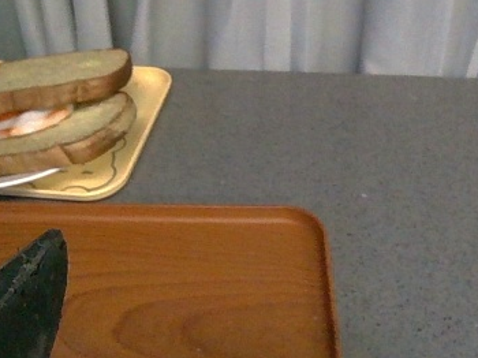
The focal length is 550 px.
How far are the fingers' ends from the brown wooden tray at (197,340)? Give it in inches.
11 inches
